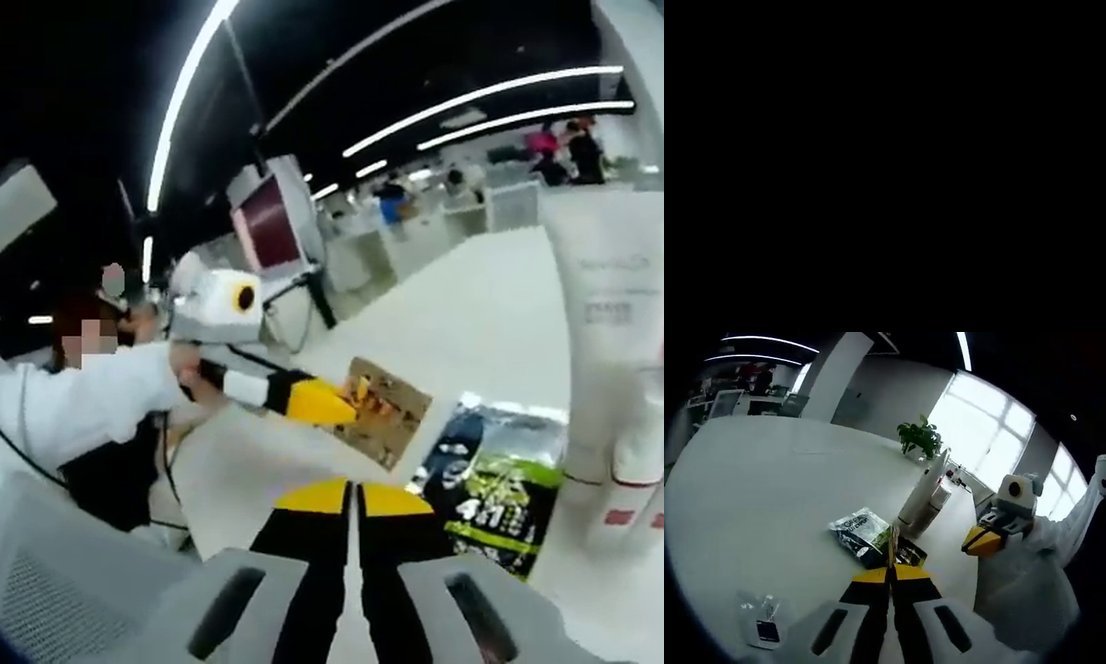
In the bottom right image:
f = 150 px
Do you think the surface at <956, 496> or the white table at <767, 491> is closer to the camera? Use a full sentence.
Between the surface at <956, 496> and the white table at <767, 491>, the one more in the foreground is the white table at <767, 491>.
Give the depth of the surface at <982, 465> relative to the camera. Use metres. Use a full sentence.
Seen from the camera, the surface at <982, 465> lies at a depth of 2.017 metres.
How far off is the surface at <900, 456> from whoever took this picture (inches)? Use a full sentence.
Measured from the camera, the surface at <900, 456> is 37.8 inches away.
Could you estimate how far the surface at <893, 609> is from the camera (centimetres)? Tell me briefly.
The surface at <893, 609> sits 14.5 centimetres from the camera.
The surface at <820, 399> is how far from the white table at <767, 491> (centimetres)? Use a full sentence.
The direct distance between the white table at <767, 491> and the surface at <820, 399> works out to 275.4 centimetres.
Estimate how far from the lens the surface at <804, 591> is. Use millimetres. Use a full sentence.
The surface at <804, 591> has a depth from the camera of 117 millimetres.
